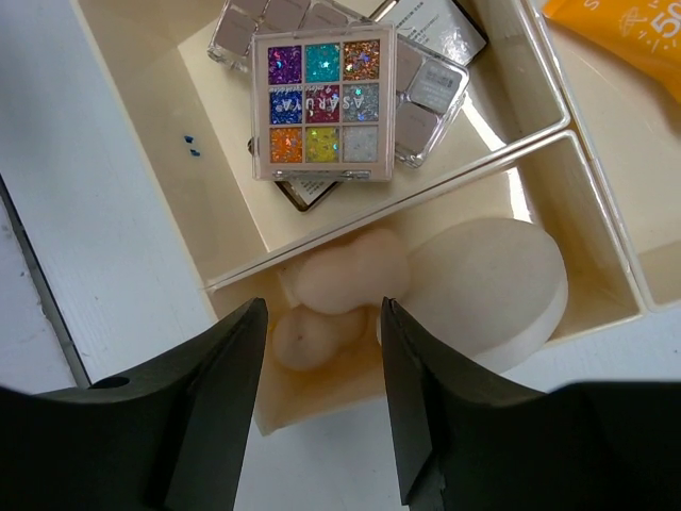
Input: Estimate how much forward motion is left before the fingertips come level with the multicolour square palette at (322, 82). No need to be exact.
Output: Approx. 113 mm.
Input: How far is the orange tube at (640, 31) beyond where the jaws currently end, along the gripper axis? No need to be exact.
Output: Something like 104 mm.
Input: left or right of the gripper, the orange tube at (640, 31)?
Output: Right, as far as I can tell.
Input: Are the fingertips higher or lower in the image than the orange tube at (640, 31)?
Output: In the image, the fingertips appear lower than the orange tube at (640, 31).
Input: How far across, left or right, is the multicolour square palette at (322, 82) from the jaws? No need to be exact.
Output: Around 3 mm left.
